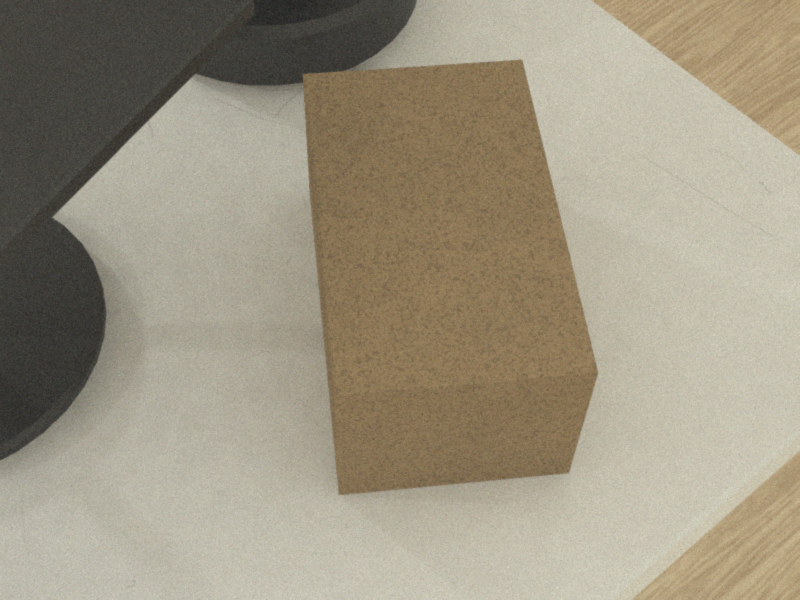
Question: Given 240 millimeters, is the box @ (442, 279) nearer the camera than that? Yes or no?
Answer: No

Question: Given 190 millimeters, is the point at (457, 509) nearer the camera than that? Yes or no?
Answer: No

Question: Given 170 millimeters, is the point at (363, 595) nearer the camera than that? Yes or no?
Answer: No

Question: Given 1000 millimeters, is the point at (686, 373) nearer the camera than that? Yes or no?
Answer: Yes

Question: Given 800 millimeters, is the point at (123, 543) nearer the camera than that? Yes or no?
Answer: Yes

